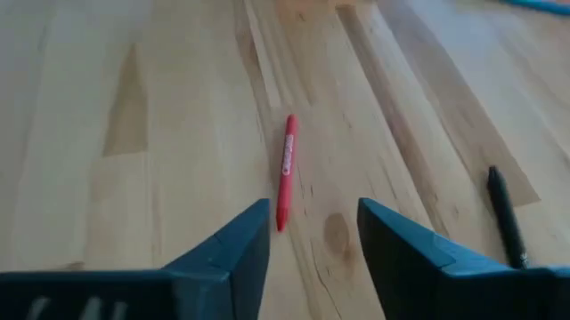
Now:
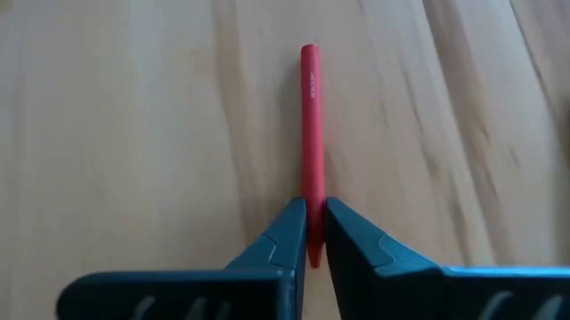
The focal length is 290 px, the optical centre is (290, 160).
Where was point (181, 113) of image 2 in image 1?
hidden
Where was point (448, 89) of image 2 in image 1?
[410, 174]
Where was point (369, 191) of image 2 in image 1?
hidden
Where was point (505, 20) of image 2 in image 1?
[437, 132]
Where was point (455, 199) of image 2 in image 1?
hidden
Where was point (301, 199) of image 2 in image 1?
on the gripper
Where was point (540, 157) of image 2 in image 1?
[472, 210]
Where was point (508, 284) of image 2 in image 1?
on the gripper
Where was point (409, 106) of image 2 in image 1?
[388, 185]
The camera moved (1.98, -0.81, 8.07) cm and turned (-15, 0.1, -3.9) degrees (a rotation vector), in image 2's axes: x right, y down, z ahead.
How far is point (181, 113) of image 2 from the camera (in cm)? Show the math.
In image 1: hidden, so can't triangulate
Depth ≈ 10.8 cm
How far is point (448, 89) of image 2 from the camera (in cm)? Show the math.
In image 1: (410, 174)
Lens distortion: small
With the camera's turn undone = (410, 174) rotated by (15, -0.1, 3.9) degrees = (413, 106)
Parallax in x = 413 - 448 = -35 px
Pixels from centre = 413 - 290 = 123 px
Depth = (focal length · move right - pixels from centre · move ahead) / parallax = (290 · 1.98 - 123 · 8.07) / (-35) = (574.2 - 992.61) / (-35) = -418.41 / (-35) = 12.0 cm
